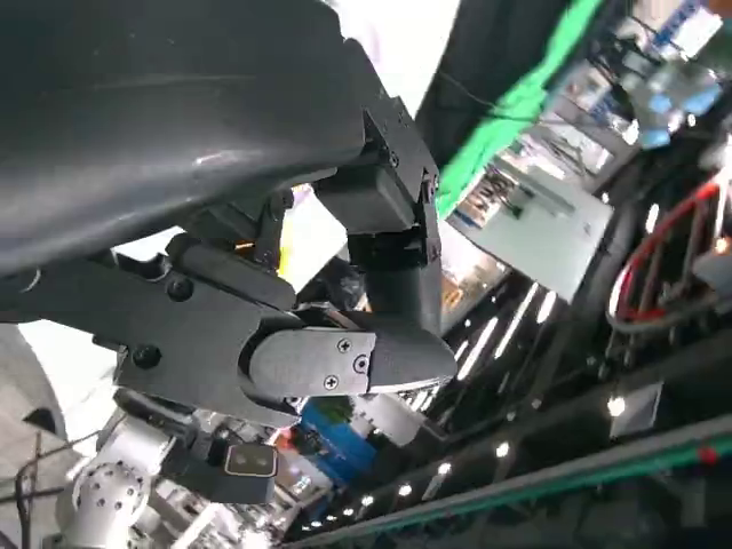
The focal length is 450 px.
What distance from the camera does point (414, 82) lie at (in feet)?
1.998

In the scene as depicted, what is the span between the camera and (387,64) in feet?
1.582
